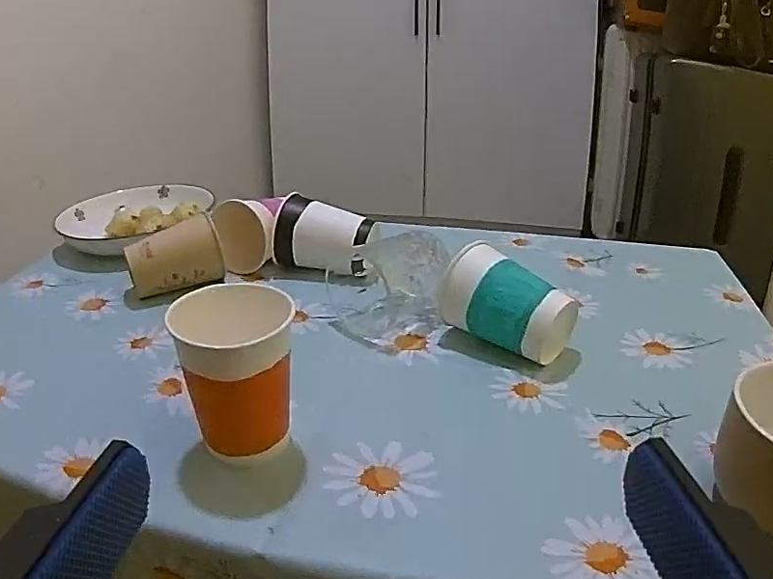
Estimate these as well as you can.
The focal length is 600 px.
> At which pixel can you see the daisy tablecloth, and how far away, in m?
column 468, row 446, 0.35 meters
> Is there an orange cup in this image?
yes
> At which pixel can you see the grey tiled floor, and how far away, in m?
I can't see the grey tiled floor here.
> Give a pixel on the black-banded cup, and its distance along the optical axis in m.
column 320, row 234, 0.56 meters
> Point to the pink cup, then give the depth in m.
column 250, row 234, 0.56 meters
